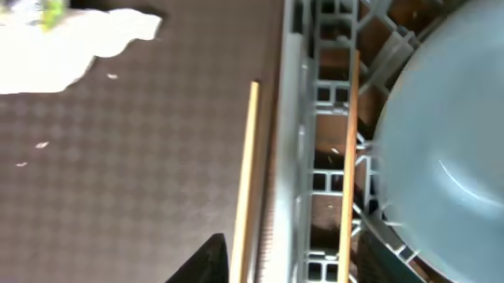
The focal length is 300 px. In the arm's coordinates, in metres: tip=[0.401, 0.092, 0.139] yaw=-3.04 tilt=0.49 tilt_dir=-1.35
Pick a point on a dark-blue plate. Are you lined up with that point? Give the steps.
Dark-blue plate: pixel (484, 140)
Spot straight below the gripper: (302, 224)
Gap right in the picture: about 0.132 m
Gap up in the picture: about 0.048 m
Picture right, in the arm's axes = (cos(yaw), sin(yaw)) = (cos(-3.04), sin(-3.04)) = (-0.995, -0.101)
Picture up, in the arm's axes = (-sin(yaw), cos(yaw)) = (0.101, -0.995)
Move = gap right * picture right + gap up * picture up = 0.132 * (-0.995, -0.101) + 0.048 * (0.101, -0.995) = (-0.126, -0.061) m
Target = tip + move = (0.401, 0.092) + (-0.126, -0.061) = (0.275, 0.031) m
Length of the move = sqrt((-0.126)^2 + (-0.061)^2) = 0.140 m
Lined up (within 0.02 m)? 0.140 >= 0.02, so no
